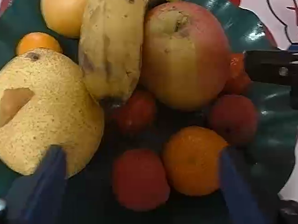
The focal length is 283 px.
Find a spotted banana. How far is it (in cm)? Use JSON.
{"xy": [115, 34], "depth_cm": 13.1}
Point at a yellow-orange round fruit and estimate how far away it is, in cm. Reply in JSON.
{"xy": [67, 2], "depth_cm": 18.5}
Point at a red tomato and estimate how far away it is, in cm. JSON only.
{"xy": [141, 178], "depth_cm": 13.7}
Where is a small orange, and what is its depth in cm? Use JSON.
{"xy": [193, 157], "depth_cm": 14.4}
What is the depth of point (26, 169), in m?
0.122
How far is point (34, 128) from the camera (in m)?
0.121
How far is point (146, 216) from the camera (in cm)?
14.7
